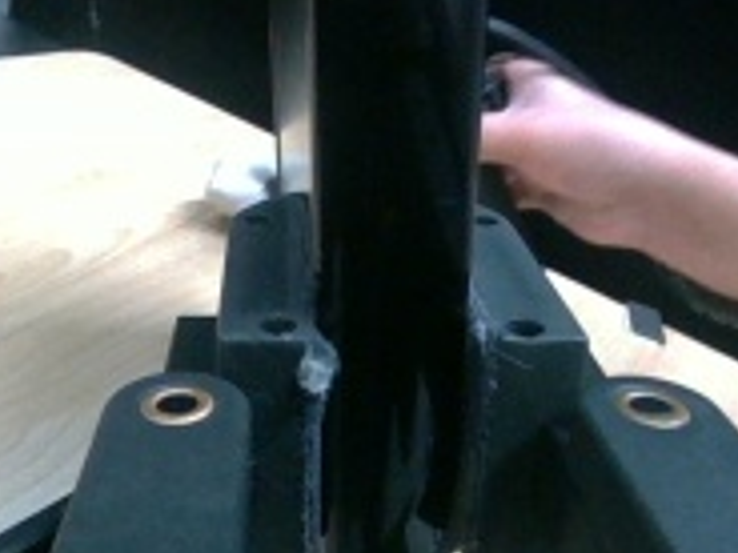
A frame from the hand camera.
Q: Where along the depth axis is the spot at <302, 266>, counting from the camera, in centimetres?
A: ~9.2 centimetres
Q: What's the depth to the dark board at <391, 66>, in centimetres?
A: ~7.3 centimetres
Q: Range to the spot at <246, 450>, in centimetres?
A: ~6.9 centimetres
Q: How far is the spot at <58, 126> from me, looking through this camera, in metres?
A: ~0.569 metres
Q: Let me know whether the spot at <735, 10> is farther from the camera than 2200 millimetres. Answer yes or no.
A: No
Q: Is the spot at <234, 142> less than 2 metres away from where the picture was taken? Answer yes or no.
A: Yes
